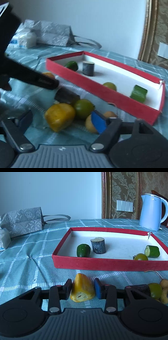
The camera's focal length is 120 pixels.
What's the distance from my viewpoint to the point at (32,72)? 0.15 m from the camera.
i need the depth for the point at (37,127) It's about 0.16 m away.
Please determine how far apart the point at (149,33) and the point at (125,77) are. Around 0.49 m, point to point.
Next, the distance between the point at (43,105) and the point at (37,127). roughly 0.05 m
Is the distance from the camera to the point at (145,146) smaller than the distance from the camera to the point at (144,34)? Yes
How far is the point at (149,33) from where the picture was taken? Looks like 0.64 m.
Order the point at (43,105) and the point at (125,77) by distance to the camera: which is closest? The nearer one is the point at (43,105).
